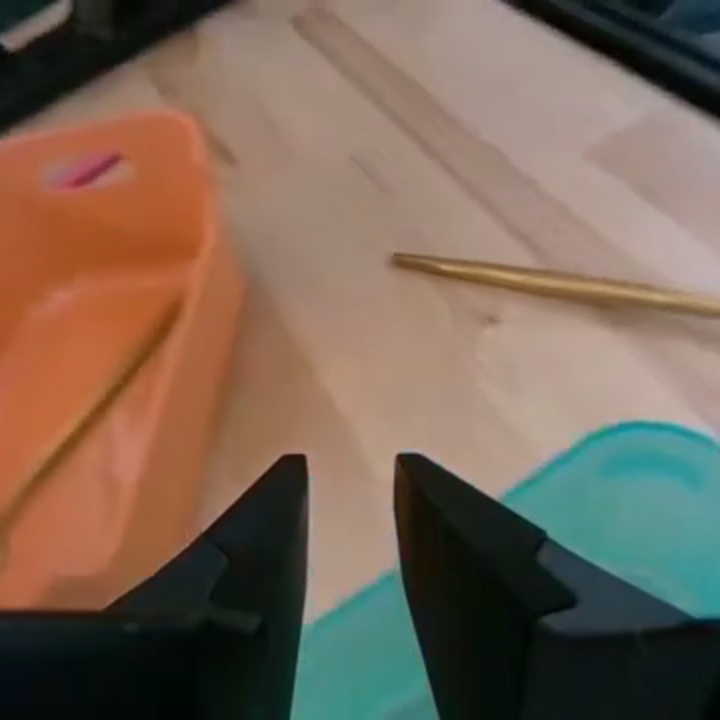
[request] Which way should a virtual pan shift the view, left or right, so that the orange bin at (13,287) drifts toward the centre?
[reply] left
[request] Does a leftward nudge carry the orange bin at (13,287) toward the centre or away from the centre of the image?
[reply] away from the centre
